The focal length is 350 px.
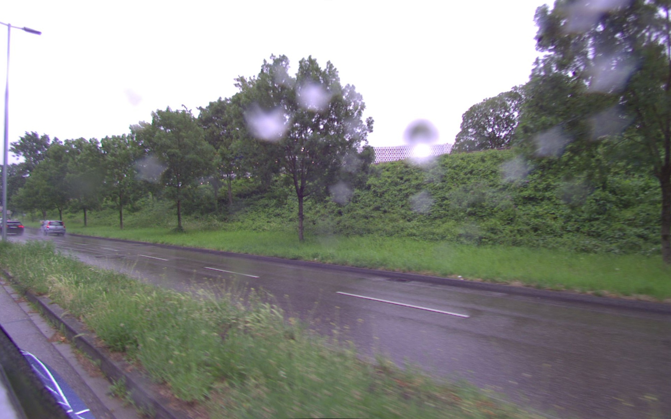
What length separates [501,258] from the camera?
38.8ft

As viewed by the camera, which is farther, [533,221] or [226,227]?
[226,227]

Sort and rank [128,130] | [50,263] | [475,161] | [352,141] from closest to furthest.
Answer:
[50,263], [352,141], [475,161], [128,130]

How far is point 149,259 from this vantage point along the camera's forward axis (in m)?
14.8

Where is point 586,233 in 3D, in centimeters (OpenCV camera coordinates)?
(1046, 101, 1421)

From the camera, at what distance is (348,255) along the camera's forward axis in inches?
492

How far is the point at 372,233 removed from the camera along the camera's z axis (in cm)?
1916

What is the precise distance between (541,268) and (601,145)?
420cm

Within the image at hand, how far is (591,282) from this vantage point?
25.3 ft

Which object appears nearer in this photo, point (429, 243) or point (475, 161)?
point (429, 243)

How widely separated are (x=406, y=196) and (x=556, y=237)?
10.1 m

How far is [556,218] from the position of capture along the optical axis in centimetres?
1564

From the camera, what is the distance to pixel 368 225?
22001 millimetres

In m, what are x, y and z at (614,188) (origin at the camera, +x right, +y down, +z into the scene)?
(12.20, -0.82, 14.99)

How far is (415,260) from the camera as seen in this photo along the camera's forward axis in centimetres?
1098

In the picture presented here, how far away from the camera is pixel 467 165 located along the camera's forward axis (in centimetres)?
2333

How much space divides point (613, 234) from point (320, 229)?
14.8 m

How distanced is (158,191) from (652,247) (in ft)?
92.1

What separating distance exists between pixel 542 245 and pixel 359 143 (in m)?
9.04

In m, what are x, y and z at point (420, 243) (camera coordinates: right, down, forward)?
(4.08, 1.53, 15.78)

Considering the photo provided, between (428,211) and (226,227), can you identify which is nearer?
(428,211)

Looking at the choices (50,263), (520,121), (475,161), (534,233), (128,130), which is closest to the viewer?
(50,263)

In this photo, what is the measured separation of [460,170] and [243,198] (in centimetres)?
2383
